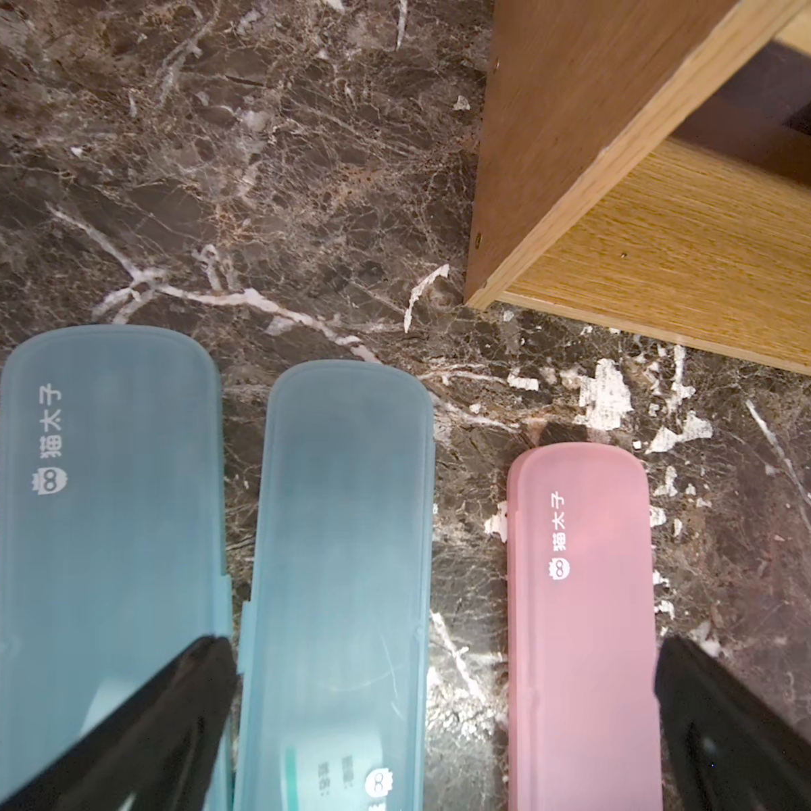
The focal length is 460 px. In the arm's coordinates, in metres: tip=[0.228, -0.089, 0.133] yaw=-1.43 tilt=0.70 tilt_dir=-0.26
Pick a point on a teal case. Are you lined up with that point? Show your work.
Teal case: pixel (338, 609)
Going straight down, the gripper lands at: (365, 570)
Offset right in the image ≈ -0.011 m
Offset up in the image ≈ -0.015 m
Image right, in the arm's axes = (cos(yaw), sin(yaw)) = (cos(-1.43), sin(-1.43)) = (0.140, -0.990)
Image up, in the arm's axes = (-sin(yaw), cos(yaw)) = (0.990, 0.140)
Move = offset right · image right + offset up · image up = -0.011 · (0.140, -0.990) + (-0.015) · (0.990, 0.140) = (-0.016, 0.009) m
New position = tip + move = (0.228, -0.089) + (-0.016, 0.009) = (0.212, -0.080) m
Length of the move = √((-0.016)² + 0.009²) = 0.018 m
Lined up (within 0.02 m)? 0.018 < 0.02, so yes
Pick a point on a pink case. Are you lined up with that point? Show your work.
Pink case: pixel (586, 714)
Going straight down, the gripper lands at: (365, 570)
Offset right in the image ≈ 0.103 m
Offset up in the image ≈ -0.066 m
Image right, in the arm's axes = (cos(yaw), sin(yaw)) = (cos(-1.43), sin(-1.43)) = (0.140, -0.990)
Image up, in the arm's axes = (-sin(yaw), cos(yaw)) = (0.990, 0.140)
Move = offset right · image right + offset up · image up = 0.103 · (0.140, -0.990) + (-0.066) · (0.990, 0.140) = (-0.051, -0.111) m
New position = tip + move = (0.228, -0.089) + (-0.051, -0.111) = (0.177, -0.200) m
Length of the move = √((-0.051)² + (-0.111)²) = 0.122 m
Lined up (within 0.02 m)? 0.122 ≥ 0.02, so no
